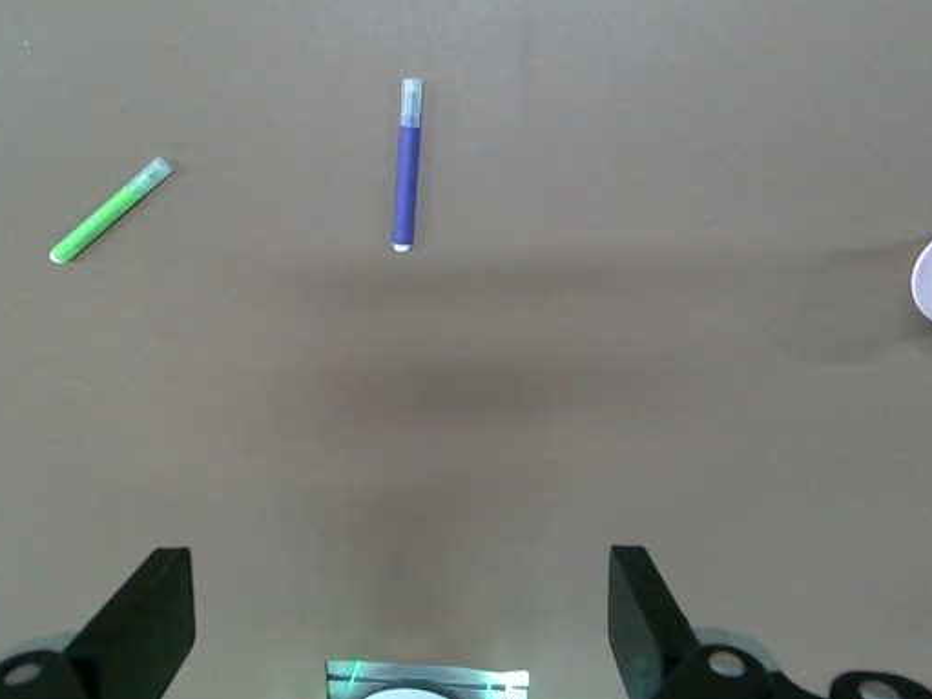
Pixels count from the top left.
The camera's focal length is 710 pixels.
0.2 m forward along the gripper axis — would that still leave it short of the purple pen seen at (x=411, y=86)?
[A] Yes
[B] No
A
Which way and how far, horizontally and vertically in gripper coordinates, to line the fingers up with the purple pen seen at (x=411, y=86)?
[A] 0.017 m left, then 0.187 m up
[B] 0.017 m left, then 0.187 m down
A
